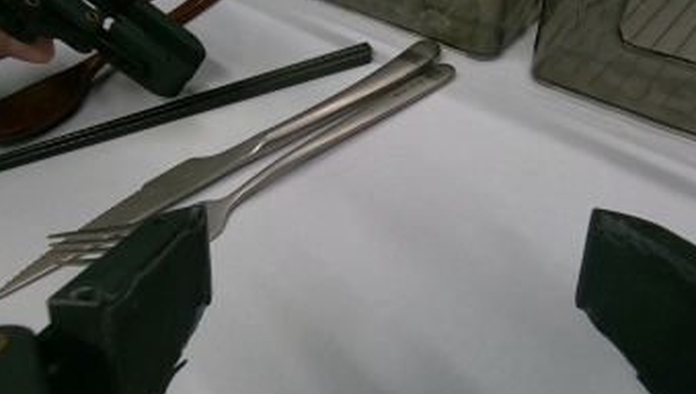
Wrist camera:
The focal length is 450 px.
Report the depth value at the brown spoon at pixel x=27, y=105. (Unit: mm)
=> That's 246 millimeters.
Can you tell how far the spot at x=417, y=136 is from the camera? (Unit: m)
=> It's about 0.201 meters away.
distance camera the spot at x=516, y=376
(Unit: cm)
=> The spot at x=516, y=376 sits about 13.2 centimeters away.
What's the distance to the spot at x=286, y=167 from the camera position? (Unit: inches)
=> 7.8 inches from the camera.
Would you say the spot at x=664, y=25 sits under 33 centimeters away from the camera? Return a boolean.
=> true
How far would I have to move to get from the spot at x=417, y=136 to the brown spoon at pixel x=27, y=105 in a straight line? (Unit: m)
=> Roughly 0.216 meters in a straight line.
